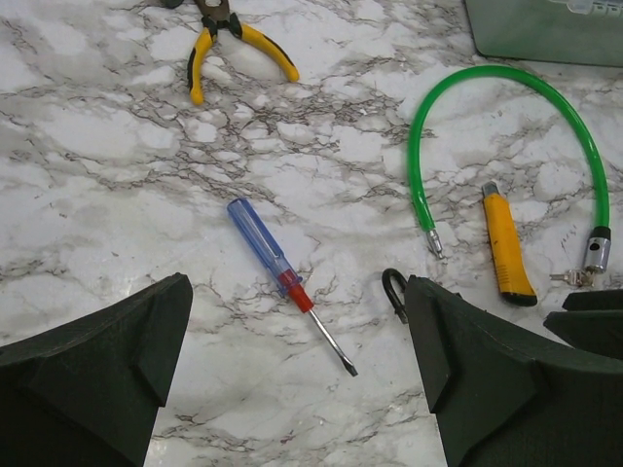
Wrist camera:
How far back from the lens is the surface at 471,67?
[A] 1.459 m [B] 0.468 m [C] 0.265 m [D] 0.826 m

B

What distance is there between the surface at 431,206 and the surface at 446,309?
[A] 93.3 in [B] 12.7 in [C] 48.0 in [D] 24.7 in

B

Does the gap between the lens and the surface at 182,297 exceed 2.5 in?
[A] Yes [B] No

A

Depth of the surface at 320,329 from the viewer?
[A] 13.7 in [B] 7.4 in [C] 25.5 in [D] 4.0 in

A

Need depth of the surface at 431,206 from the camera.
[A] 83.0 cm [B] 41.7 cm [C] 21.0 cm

B

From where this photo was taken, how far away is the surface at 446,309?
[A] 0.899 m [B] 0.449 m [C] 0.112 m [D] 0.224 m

C

